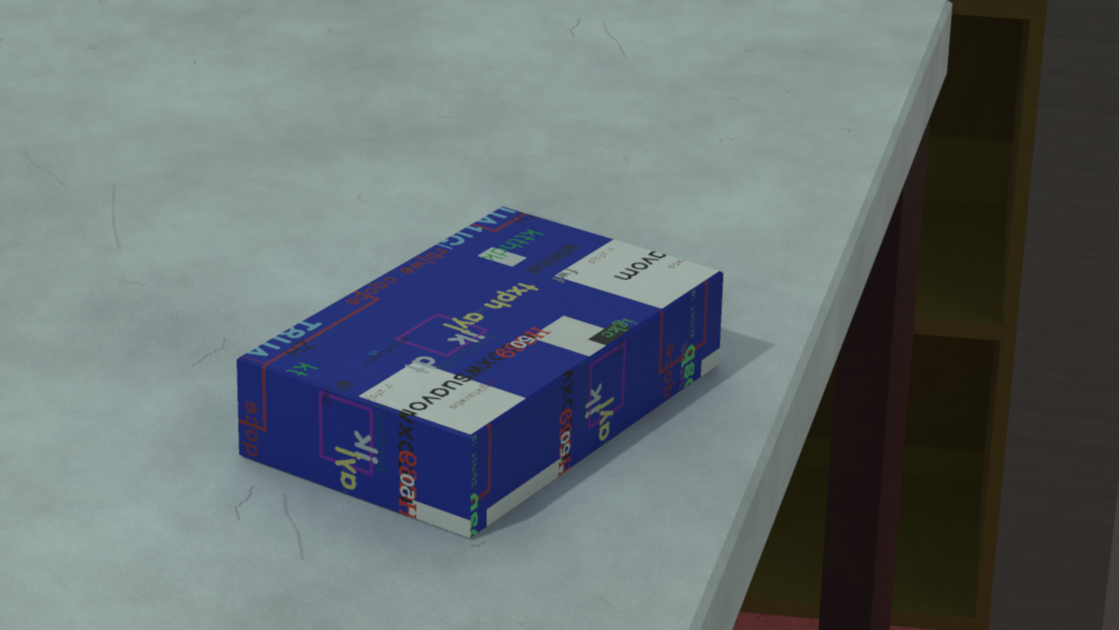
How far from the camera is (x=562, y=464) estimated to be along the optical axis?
2.614ft

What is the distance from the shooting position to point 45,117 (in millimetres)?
1000

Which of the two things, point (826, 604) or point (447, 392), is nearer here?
point (447, 392)

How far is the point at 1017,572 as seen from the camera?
1793 millimetres

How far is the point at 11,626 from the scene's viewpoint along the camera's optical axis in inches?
28.70

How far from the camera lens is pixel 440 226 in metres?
0.933

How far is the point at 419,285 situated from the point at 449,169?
0.145 m

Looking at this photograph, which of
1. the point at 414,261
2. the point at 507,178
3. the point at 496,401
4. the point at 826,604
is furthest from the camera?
the point at 826,604

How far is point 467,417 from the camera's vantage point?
2.509 feet

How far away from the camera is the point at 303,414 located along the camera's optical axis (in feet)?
2.576

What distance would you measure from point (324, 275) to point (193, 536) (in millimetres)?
150

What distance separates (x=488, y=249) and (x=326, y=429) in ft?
0.297

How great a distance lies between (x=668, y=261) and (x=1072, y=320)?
0.907 metres

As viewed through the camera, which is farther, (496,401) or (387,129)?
(387,129)

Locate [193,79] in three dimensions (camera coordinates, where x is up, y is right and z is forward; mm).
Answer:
(76, -118, 1032)

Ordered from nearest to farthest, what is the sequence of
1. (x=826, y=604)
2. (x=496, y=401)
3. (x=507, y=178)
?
(x=496, y=401) → (x=507, y=178) → (x=826, y=604)

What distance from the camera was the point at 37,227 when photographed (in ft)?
3.038

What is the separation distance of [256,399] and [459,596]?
83 millimetres

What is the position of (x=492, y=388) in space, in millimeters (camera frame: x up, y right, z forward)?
(-18, -16, 779)

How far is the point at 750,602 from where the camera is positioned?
2.443 metres

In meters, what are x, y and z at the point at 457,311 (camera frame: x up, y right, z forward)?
(0.001, -0.026, 0.817)

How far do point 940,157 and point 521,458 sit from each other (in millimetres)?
1751

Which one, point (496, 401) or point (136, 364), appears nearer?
point (496, 401)
